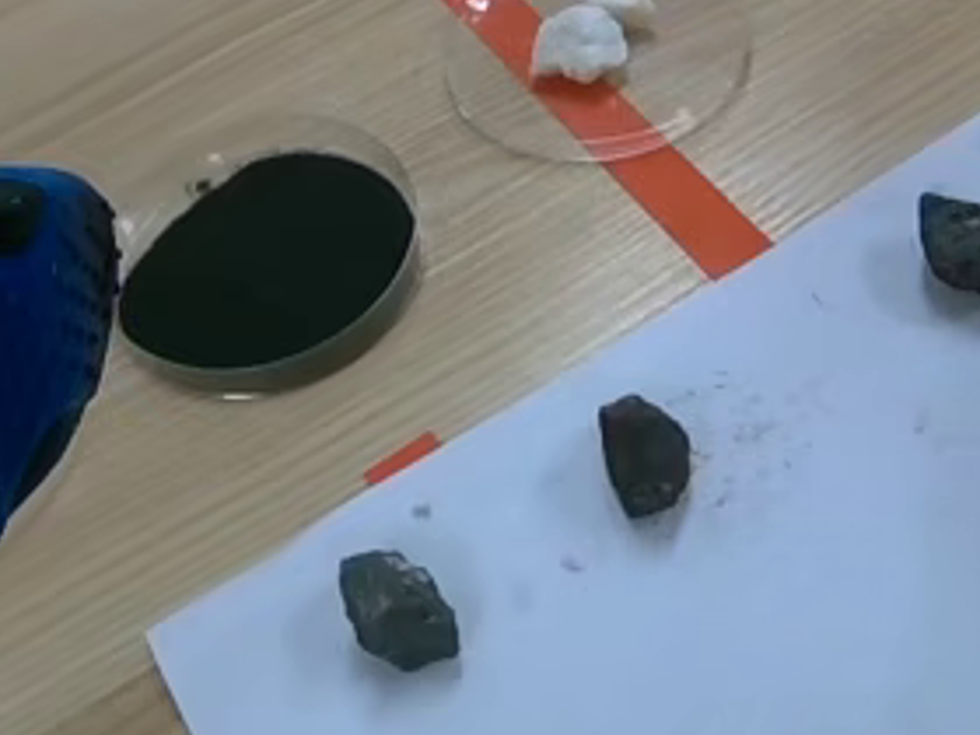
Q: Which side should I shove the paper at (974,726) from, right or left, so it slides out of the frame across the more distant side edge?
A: right
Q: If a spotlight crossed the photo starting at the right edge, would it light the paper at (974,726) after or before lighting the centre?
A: before
